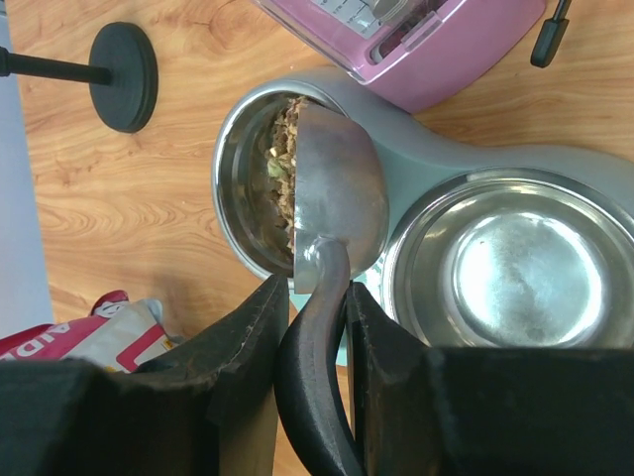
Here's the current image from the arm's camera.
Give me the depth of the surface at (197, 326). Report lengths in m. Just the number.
0.448
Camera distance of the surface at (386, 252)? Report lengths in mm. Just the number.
236
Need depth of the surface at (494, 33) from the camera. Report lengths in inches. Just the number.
8.3
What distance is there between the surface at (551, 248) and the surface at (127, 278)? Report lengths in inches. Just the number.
18.2
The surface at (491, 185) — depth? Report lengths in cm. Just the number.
20.1
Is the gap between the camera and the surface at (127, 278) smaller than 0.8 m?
yes
